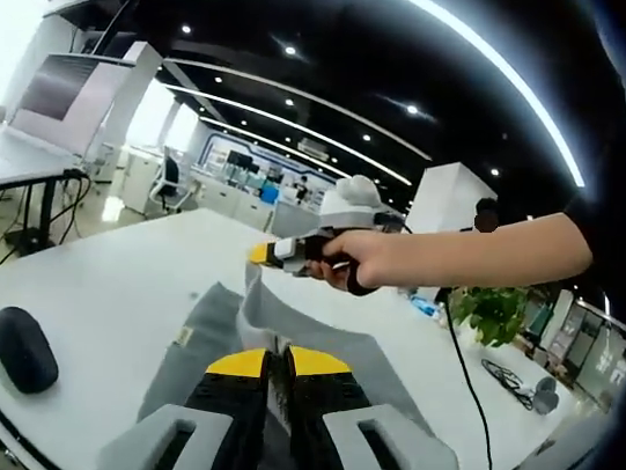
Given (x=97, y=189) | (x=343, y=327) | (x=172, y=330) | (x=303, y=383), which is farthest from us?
(x=97, y=189)

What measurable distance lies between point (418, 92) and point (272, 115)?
335.4 centimetres

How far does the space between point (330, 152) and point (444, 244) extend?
18.413ft

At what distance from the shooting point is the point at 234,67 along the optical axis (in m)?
3.490

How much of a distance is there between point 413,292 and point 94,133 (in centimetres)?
142.6

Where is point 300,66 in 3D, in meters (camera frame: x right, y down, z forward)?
(-0.121, -2.544, 3.075)

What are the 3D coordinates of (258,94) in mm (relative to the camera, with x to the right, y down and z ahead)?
(-1083, -3001, 4510)

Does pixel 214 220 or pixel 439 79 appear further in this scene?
pixel 439 79

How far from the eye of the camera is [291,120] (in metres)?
5.078

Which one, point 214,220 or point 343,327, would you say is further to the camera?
point 214,220

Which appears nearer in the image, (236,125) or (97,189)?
(97,189)

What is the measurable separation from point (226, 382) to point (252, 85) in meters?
5.226

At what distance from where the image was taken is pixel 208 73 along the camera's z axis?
394.4 centimetres

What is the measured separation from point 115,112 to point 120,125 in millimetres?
324

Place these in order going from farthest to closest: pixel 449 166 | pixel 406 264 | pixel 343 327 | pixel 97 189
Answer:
pixel 449 166
pixel 97 189
pixel 343 327
pixel 406 264

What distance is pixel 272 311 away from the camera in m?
0.450

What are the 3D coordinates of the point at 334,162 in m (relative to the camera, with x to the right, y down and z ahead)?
(0.525, -1.658, 5.473)

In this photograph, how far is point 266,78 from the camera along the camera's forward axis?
3.637 metres

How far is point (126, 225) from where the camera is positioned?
216.3 cm

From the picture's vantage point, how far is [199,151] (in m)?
4.992

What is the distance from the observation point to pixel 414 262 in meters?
0.206

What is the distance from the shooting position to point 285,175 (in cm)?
535.3

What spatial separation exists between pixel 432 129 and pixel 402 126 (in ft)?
1.853
